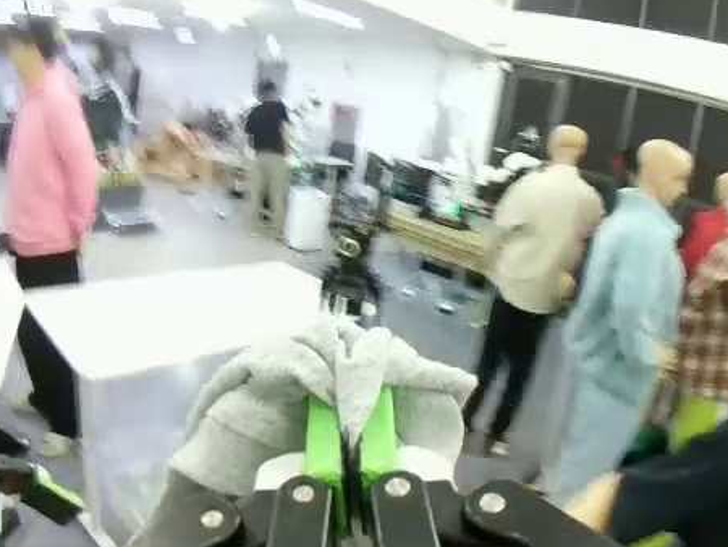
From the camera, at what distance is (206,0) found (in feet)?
19.109

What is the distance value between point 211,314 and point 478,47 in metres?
4.743

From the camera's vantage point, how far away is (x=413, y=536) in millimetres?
87

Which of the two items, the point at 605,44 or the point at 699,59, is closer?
the point at 699,59

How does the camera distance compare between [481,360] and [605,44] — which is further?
[605,44]

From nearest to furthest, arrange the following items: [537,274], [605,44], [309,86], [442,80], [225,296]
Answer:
1. [225,296]
2. [537,274]
3. [605,44]
4. [442,80]
5. [309,86]

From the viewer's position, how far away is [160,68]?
6.074 m

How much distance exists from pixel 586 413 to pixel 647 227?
2.112 ft

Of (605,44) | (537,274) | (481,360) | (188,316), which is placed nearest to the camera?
(188,316)

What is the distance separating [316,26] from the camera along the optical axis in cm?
624.3

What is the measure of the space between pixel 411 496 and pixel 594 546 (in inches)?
1.27

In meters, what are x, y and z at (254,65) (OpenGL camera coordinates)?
(-1.305, 2.458, -6.602)

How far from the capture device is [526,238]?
261.6cm

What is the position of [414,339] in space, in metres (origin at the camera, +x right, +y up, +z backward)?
(0.359, -0.464, -4.130)

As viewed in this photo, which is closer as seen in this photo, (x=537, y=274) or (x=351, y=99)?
(x=537, y=274)

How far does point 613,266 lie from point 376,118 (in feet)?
16.438

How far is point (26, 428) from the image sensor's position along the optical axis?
91.24 inches

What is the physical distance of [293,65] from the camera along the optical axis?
645.8 centimetres

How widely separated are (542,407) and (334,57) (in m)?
4.557

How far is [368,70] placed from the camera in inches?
244.73

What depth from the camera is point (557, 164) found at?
8.619 ft

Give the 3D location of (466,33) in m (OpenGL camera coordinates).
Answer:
(0.933, 2.200, -5.025)

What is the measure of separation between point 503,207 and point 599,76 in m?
3.267
